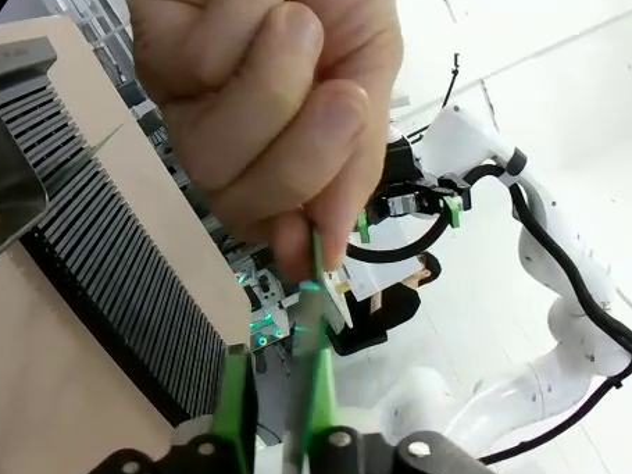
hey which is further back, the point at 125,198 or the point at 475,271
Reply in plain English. Checking the point at 125,198 against the point at 475,271, the farther from the camera turns out to be the point at 475,271.
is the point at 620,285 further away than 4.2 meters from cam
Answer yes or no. No
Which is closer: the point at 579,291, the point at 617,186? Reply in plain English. Measured from the camera, the closer of the point at 579,291 and the point at 617,186 is the point at 579,291.
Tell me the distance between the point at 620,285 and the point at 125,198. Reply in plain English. Going straight from the point at 620,285 to the point at 125,198 covers 3.59 meters.
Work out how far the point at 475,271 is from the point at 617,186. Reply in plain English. The 3D distance between the point at 475,271 and the point at 617,186 comes to 1.56 meters.
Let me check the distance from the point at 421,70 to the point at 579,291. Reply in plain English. The distance from the point at 421,70 to the point at 579,291 is 3.73 meters.
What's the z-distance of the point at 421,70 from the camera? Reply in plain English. The depth of the point at 421,70 is 4.06 meters.
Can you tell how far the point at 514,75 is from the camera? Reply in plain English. The point at 514,75 appears at a camera distance of 4.08 meters.
